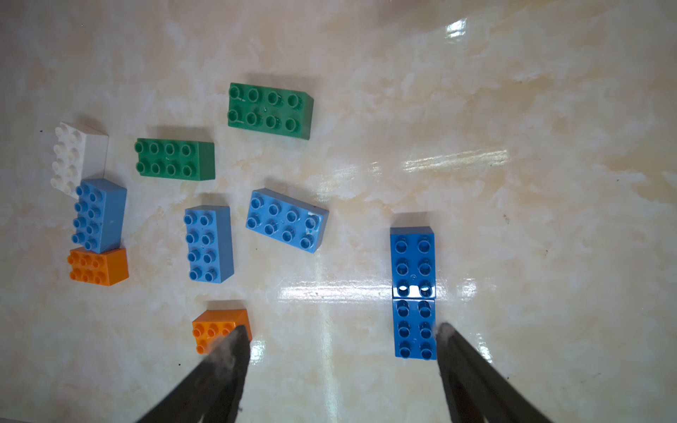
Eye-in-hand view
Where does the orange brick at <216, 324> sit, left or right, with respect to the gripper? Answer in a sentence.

Relative to the gripper, the orange brick at <216, 324> is on the left.

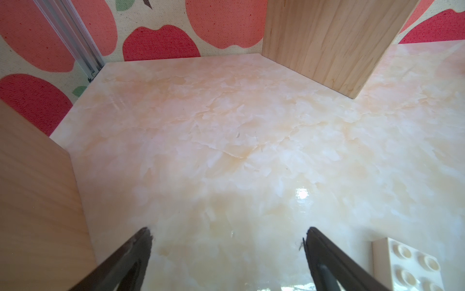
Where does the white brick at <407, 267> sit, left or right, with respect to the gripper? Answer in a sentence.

Relative to the gripper, the white brick at <407, 267> is on the right.

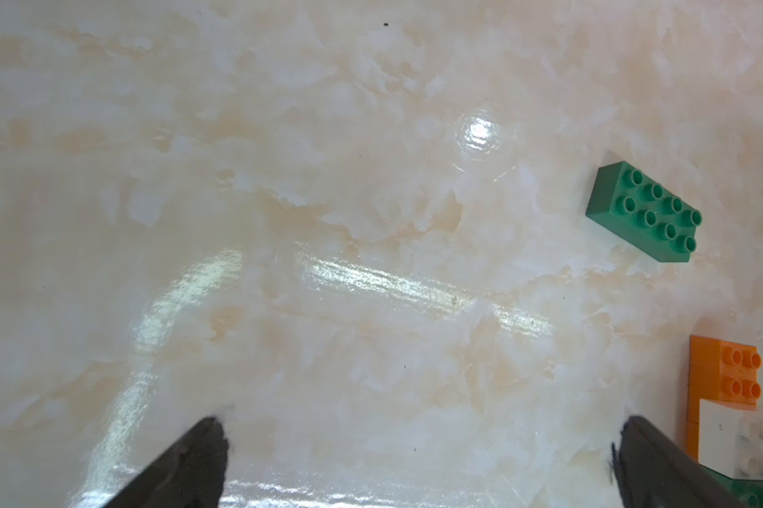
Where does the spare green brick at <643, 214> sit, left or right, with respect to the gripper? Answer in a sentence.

Relative to the gripper, the spare green brick at <643, 214> is on the right.

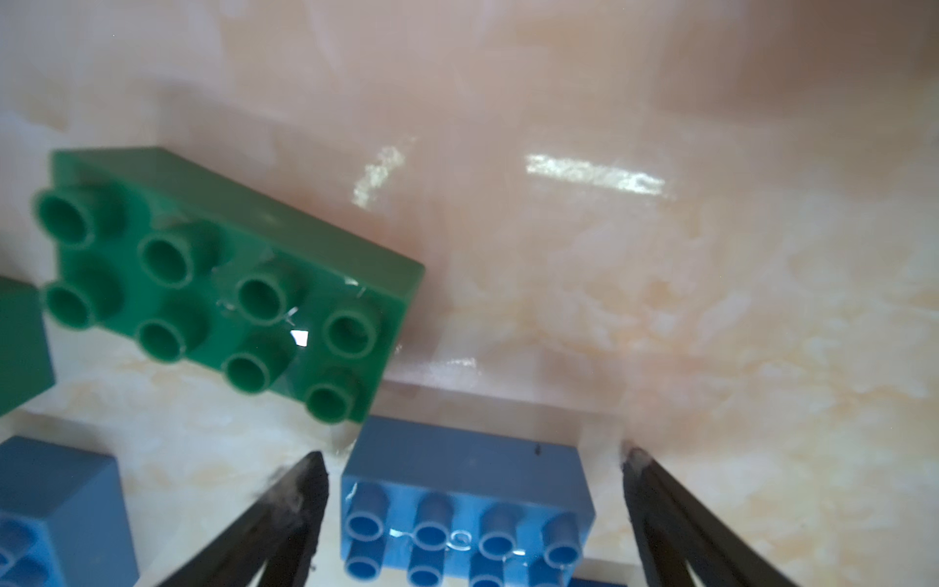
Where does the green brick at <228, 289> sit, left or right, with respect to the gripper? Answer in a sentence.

Relative to the gripper, the green brick at <228, 289> is on the left.

